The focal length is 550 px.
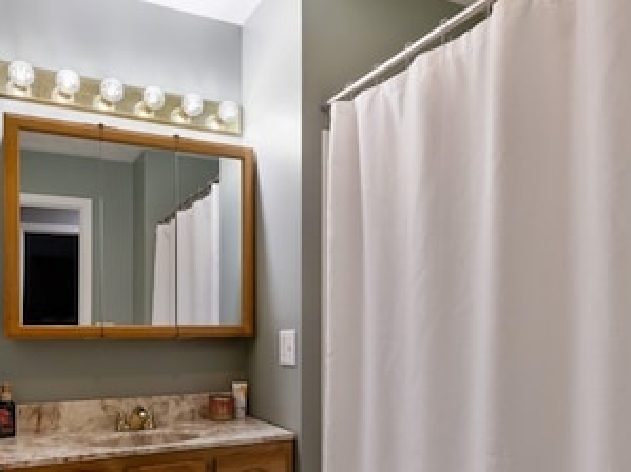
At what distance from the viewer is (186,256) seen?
2.31m

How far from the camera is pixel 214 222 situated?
2.37m

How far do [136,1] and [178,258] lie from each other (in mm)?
1084

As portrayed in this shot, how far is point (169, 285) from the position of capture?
2.24 meters

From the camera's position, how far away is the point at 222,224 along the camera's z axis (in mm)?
2370

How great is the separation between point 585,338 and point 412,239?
1.90ft

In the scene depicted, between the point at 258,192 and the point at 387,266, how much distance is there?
900 mm

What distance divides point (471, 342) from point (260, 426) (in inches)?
41.3

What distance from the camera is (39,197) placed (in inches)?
81.9

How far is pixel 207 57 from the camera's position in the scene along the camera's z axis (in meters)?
2.58

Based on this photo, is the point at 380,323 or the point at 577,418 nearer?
the point at 577,418

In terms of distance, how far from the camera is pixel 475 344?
4.35 ft

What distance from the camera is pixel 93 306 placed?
6.85 ft

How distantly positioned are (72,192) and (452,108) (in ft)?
4.77

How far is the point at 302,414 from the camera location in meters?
1.91

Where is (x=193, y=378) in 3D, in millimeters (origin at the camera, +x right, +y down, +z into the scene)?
(-535, 629, 2274)

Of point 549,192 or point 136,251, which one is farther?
point 136,251

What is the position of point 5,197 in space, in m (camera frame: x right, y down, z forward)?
(-1.15, -0.13, 2.02)

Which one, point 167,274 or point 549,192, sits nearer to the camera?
point 549,192

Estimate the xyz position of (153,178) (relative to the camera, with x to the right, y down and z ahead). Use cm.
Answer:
(-68, -22, 231)

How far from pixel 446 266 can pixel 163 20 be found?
1748mm

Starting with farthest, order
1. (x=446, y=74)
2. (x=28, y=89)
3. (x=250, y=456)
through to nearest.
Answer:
(x=28, y=89) → (x=250, y=456) → (x=446, y=74)

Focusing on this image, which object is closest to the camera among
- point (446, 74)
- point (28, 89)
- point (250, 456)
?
point (446, 74)
